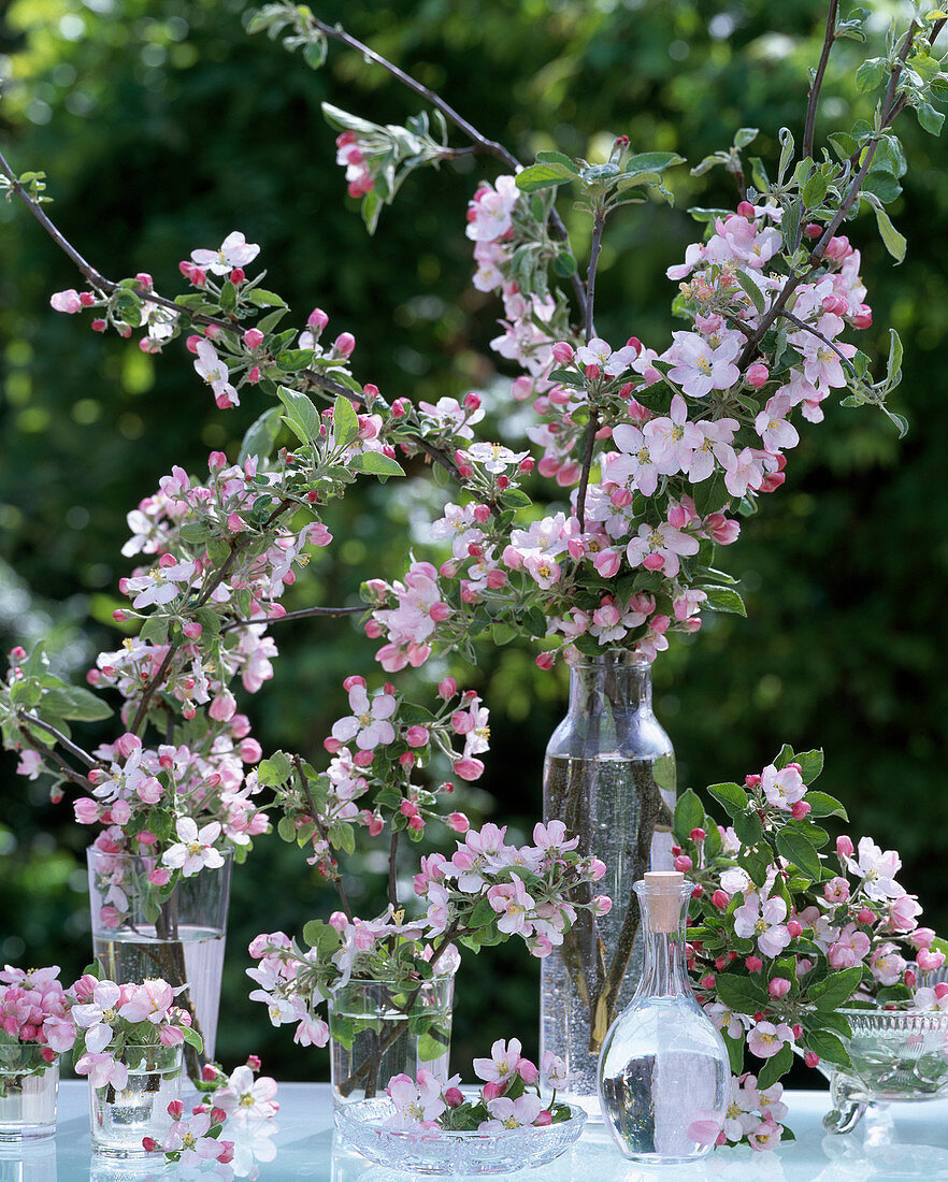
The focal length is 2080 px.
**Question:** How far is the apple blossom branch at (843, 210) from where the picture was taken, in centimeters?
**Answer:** 112.0 cm

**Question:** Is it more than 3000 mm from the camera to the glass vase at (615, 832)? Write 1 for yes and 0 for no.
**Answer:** 0

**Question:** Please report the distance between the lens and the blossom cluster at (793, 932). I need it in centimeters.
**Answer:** 113.9 cm

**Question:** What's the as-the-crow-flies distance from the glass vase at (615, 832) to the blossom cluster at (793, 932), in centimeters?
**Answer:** 12.8 cm

